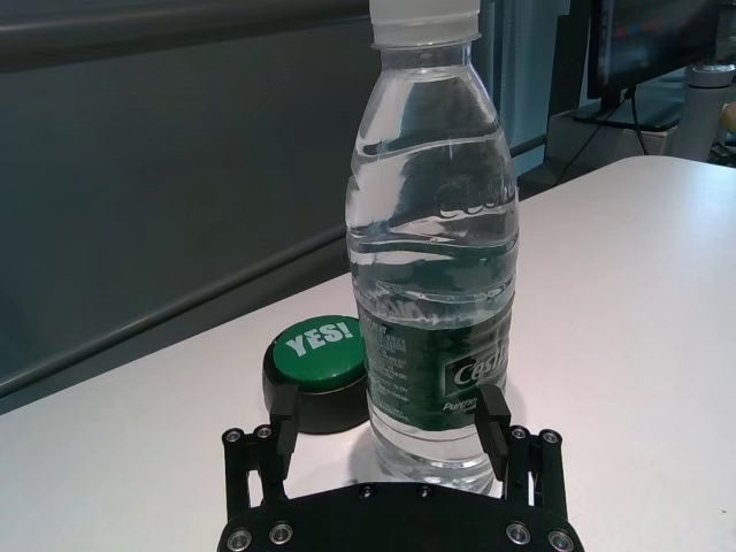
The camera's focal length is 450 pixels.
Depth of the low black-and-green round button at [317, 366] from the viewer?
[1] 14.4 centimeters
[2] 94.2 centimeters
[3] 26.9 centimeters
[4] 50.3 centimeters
[3] 26.9 centimeters
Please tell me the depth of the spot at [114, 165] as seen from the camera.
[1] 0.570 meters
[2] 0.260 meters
[1] 0.570 meters
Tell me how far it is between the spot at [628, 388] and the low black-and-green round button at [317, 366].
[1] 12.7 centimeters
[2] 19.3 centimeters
[2] 19.3 centimeters
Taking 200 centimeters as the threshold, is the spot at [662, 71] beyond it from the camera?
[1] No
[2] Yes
[1] No
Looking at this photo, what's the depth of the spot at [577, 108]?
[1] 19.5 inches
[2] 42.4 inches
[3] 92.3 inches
[2] 42.4 inches
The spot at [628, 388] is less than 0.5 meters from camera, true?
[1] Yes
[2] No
[1] Yes
